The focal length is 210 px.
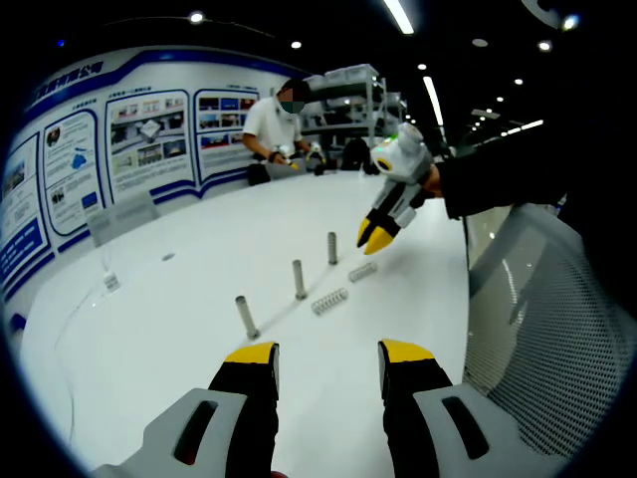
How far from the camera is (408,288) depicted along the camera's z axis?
299 mm

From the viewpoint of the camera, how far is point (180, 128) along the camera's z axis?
155.4 centimetres

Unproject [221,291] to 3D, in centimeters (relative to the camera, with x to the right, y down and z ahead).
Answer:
(-16.7, 7.5, 30.8)

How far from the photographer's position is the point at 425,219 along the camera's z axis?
22.49 inches

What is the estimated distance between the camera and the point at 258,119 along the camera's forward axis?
1257 millimetres

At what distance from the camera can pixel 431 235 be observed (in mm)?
468

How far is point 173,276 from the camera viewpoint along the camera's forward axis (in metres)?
0.344

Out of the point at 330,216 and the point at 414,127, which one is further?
the point at 330,216

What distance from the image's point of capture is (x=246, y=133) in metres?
1.268

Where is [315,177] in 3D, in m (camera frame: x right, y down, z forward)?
(-0.066, -0.470, 1.427)

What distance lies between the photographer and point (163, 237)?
0.549 m

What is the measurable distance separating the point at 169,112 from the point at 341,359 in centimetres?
243.2

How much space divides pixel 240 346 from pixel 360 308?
160 millimetres

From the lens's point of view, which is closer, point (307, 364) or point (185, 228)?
point (307, 364)

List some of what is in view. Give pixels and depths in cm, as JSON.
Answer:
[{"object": "person", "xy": [271, 123], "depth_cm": 130.9}]

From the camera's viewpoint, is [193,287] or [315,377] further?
[193,287]

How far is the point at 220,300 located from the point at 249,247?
184 millimetres

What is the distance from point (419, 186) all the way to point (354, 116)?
265.4 cm
